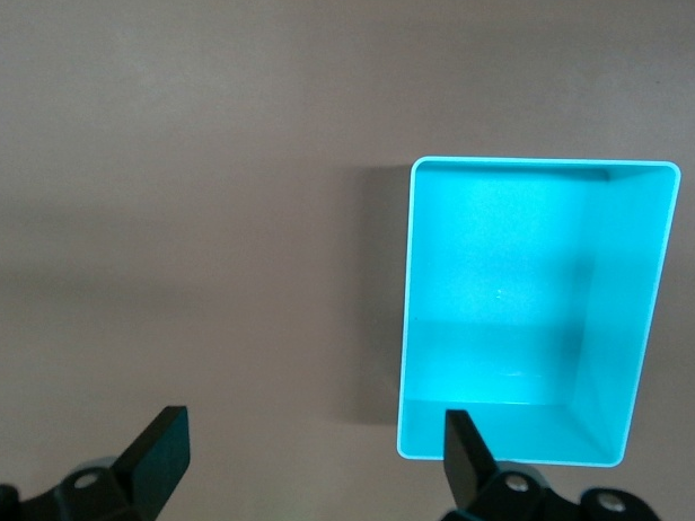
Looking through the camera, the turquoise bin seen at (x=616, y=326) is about 447 millimetres away.
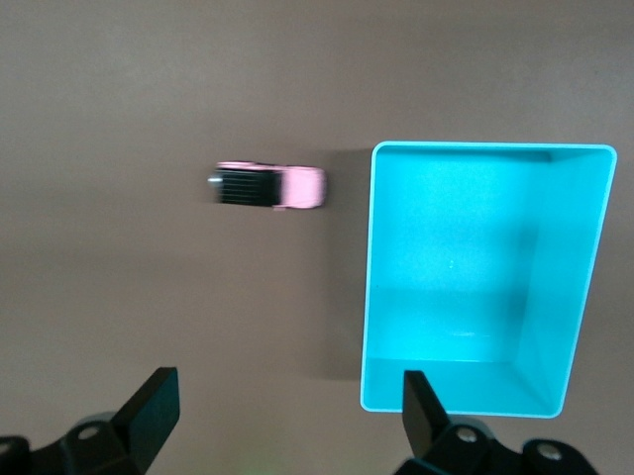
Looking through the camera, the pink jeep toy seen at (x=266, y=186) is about 444 millimetres away.
